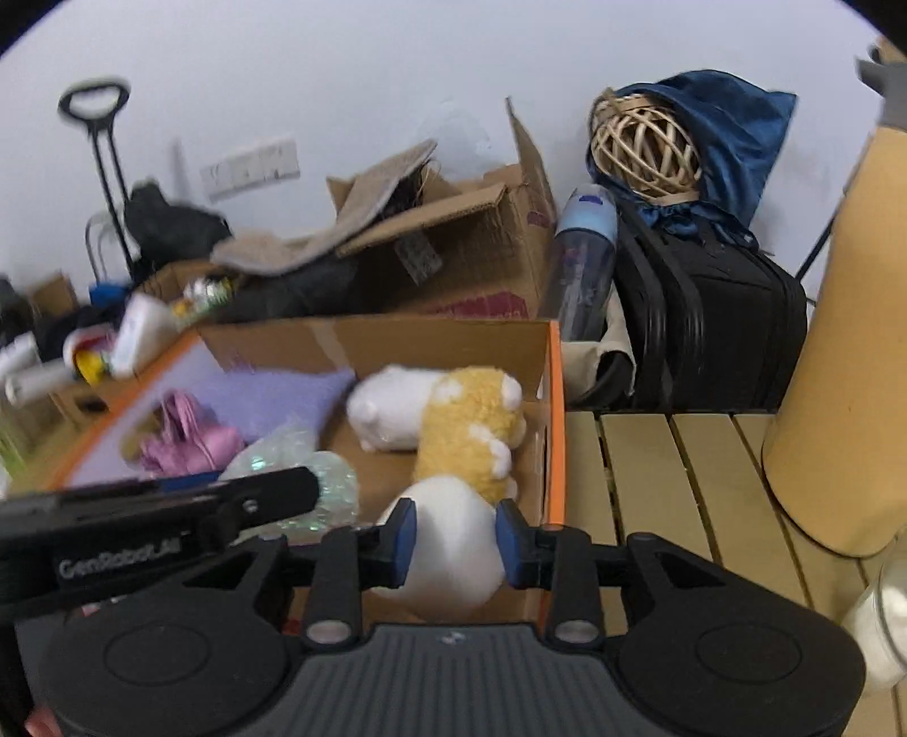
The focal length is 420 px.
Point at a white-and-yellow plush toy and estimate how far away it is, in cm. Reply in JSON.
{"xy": [474, 423], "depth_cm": 23.1}
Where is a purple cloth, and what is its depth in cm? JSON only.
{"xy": [247, 400], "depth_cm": 31.1}
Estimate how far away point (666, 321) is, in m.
0.284
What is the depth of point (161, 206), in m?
0.587
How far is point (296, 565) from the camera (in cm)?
8.5
